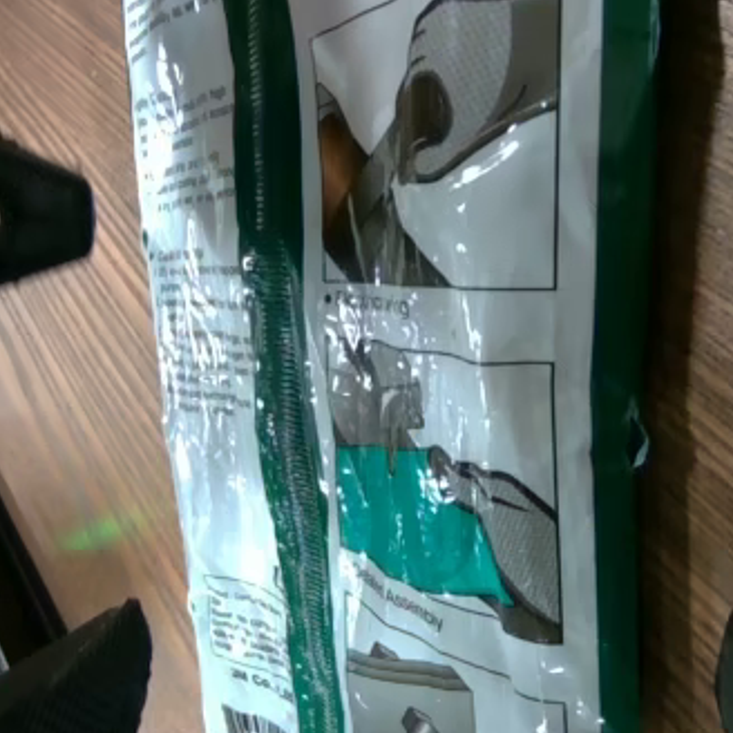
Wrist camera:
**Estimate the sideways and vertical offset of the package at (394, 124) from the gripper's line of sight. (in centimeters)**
Left by 0.6 centimetres; up by 6.1 centimetres

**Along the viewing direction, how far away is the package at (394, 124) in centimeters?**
10.2 centimetres

